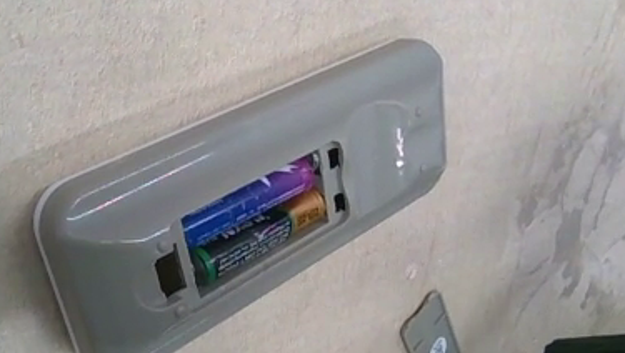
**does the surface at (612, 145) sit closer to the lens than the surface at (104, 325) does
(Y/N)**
N.

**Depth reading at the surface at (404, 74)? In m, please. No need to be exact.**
About 0.21 m.

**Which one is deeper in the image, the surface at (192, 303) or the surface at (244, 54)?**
The surface at (244, 54).

